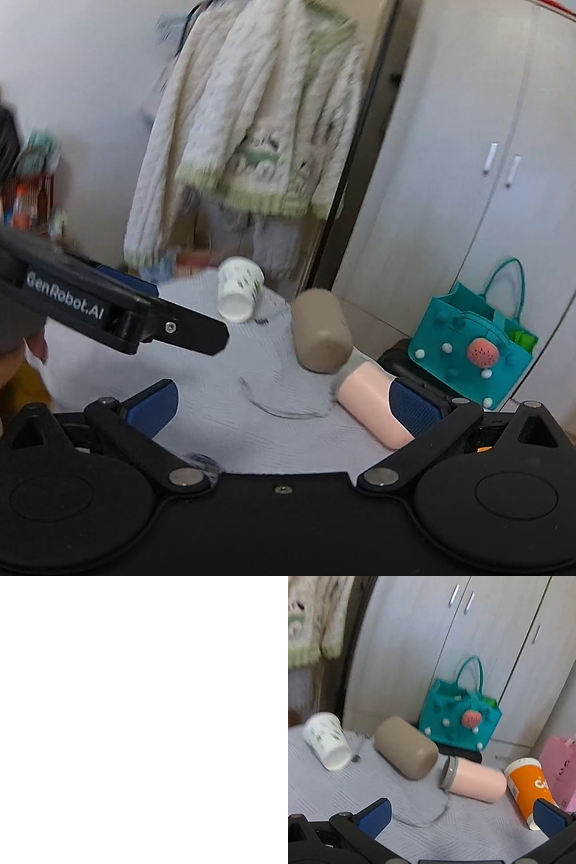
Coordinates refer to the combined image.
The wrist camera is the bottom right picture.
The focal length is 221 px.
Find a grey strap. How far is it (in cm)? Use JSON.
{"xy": [423, 825], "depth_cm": 30.0}
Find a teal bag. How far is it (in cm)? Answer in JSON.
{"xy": [460, 723], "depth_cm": 84.1}
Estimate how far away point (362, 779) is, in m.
0.329
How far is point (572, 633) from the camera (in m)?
0.941
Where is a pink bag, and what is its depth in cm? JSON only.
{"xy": [567, 770], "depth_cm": 90.9}
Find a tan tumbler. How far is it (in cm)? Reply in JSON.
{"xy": [407, 748], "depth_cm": 35.6}
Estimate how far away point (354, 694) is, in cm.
85.9
